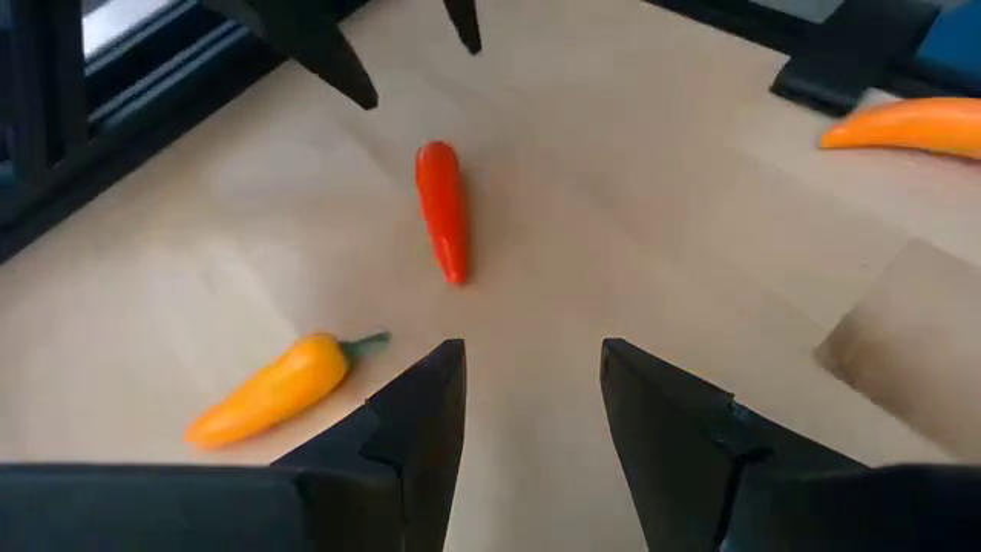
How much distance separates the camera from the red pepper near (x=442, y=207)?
Roughly 15.8 centimetres.

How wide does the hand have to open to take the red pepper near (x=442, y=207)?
Roughly 1.4 centimetres.

